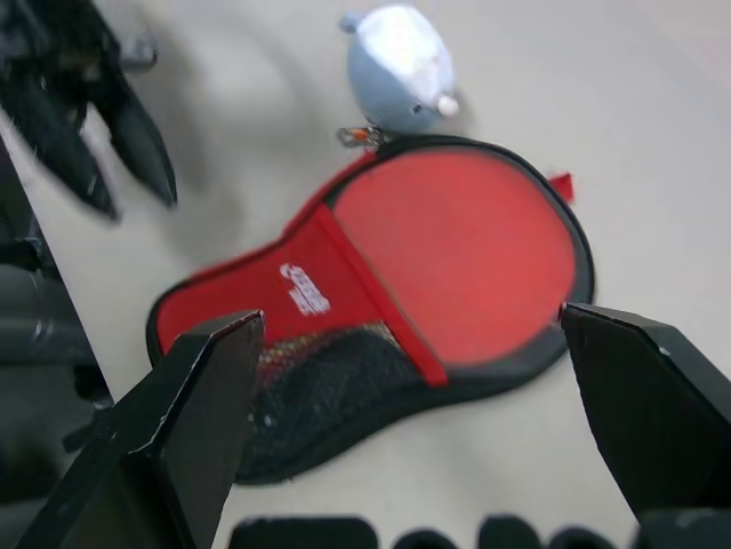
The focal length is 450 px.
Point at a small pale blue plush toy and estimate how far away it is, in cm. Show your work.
Location: (400, 62)
Opposite edges: (349, 80), (450, 59)
Span in pixels = sqrt((450 - 349)^2 + (80 - 59)^2) = 103 px
Physical span ≈ 7.1 cm
Depth = focal length * physical span / span in pixels = 450 * 7.1 / 103 = 31.0 cm
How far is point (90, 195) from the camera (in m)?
0.21
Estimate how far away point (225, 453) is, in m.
0.08
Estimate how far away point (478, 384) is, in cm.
26.8
